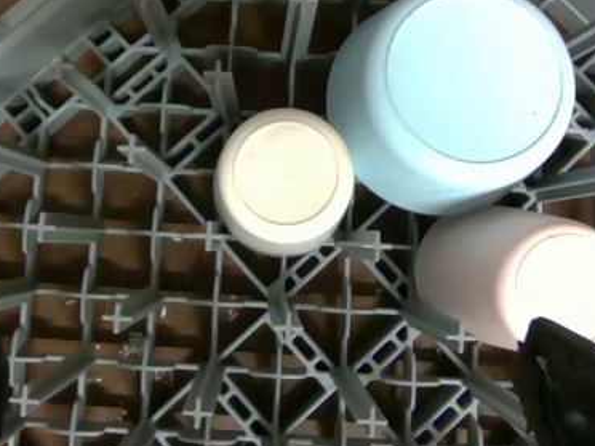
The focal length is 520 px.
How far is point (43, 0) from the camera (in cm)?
28.3
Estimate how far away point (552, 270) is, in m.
0.217
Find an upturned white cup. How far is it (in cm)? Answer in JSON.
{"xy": [283, 181], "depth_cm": 22.0}
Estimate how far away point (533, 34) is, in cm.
23.4
